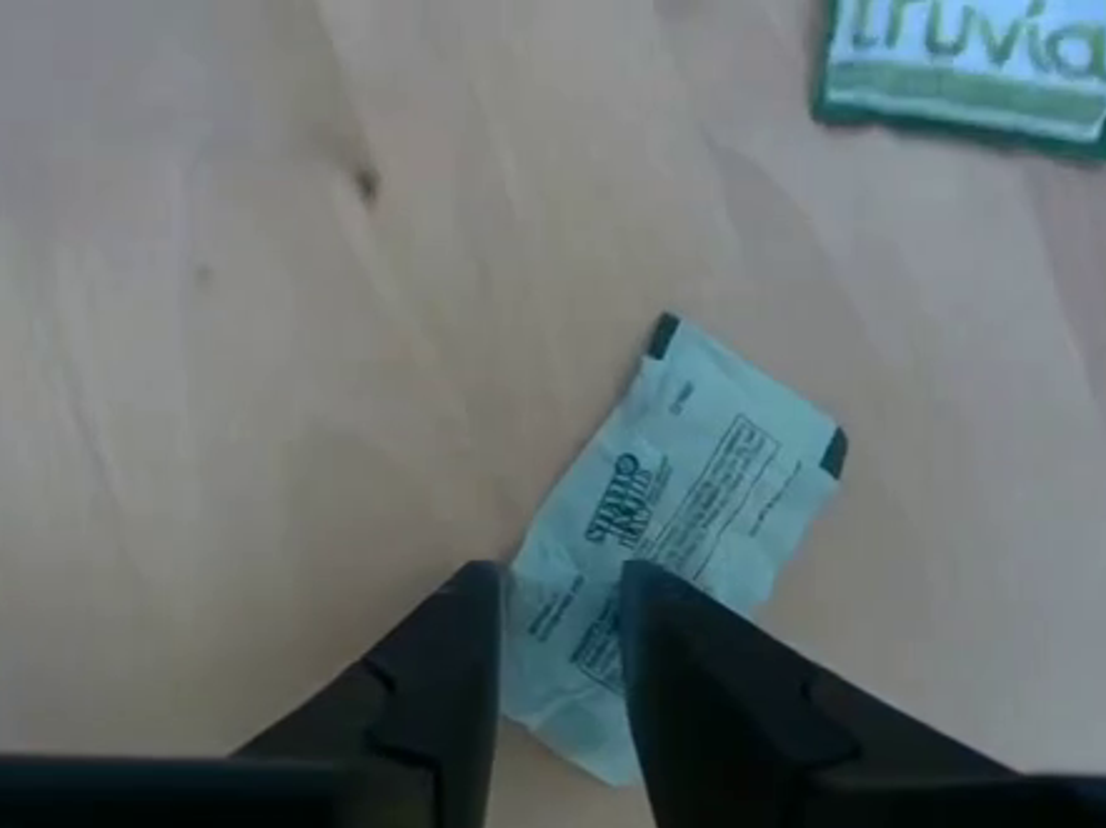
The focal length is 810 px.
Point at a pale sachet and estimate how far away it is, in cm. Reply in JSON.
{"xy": [556, 659], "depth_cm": 11.2}
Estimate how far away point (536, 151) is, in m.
0.114
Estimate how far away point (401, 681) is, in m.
0.071
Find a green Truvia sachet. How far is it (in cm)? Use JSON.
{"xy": [974, 66], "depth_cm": 12.3}
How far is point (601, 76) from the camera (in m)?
0.116
